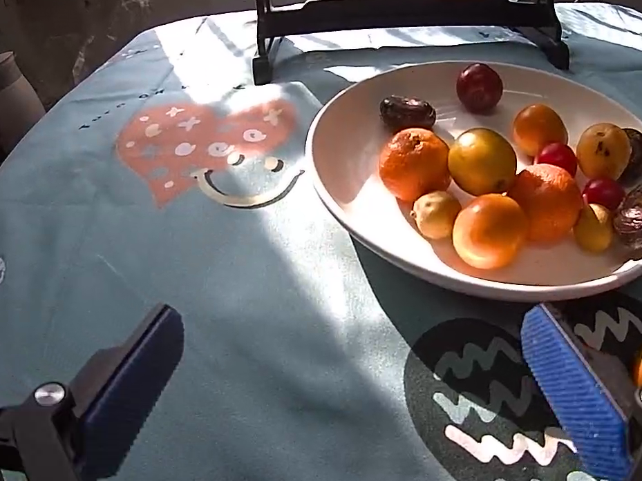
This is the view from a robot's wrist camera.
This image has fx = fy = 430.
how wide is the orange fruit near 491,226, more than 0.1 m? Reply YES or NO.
NO
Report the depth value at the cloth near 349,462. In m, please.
0.149
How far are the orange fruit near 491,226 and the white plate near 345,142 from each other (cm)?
13.6
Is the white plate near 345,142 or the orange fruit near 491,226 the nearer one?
orange fruit
